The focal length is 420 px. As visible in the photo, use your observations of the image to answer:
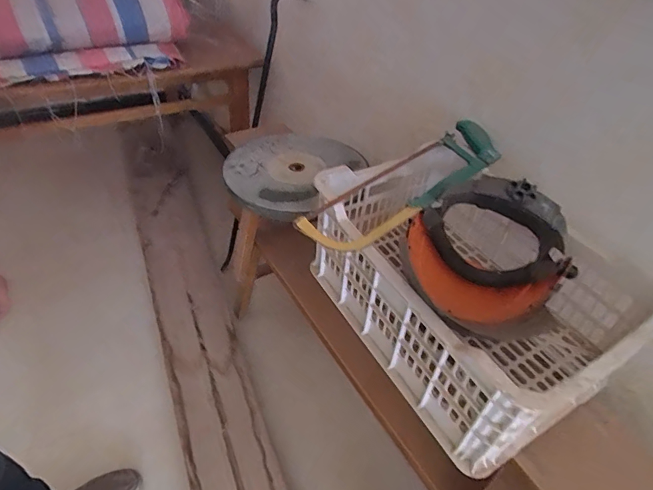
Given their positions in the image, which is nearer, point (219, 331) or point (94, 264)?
point (219, 331)

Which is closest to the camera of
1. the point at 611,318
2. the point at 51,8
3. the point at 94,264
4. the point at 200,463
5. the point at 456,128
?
the point at 611,318

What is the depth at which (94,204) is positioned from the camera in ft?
6.12

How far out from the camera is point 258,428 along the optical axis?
117.6cm

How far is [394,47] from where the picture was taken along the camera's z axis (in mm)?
1084

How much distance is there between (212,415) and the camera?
46.75 inches

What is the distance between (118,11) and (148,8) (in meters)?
0.11

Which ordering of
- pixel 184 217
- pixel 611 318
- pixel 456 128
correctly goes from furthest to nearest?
pixel 184 217
pixel 456 128
pixel 611 318

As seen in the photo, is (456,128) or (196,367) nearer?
(456,128)

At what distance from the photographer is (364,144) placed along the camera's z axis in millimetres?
1321

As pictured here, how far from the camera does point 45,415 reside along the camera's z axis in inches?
51.27

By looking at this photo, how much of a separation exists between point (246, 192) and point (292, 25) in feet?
2.66

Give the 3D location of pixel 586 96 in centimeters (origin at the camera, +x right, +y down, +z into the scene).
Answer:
(37.2, -21.3, 60.1)

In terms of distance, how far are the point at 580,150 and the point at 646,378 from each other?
1.322ft

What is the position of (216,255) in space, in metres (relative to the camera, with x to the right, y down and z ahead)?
(-0.474, 0.045, 1.816)

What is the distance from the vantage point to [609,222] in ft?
2.72

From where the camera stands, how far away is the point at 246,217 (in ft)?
4.14

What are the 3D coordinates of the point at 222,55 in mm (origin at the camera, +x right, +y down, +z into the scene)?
(-420, -764, 1693)

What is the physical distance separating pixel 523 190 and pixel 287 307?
1032 millimetres

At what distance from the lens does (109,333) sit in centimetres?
146.4

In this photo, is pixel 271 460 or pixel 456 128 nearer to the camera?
pixel 456 128

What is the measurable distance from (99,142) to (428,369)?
209.6 centimetres

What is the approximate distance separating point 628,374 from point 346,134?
1.00 meters
